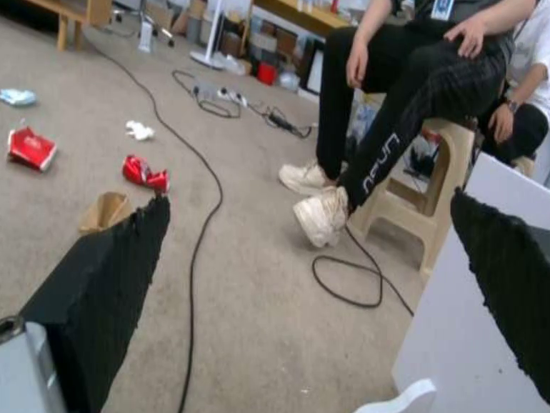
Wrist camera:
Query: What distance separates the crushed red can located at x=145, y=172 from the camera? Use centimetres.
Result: 103.4 centimetres
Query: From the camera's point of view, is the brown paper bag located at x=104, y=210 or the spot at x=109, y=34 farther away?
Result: the spot at x=109, y=34
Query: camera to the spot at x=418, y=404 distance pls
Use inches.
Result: 23.5 inches
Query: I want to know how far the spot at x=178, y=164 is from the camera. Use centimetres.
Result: 126.5 centimetres
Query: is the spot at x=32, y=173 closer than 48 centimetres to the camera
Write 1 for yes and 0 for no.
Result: 0
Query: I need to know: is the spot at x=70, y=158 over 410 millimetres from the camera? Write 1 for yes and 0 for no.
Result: 1
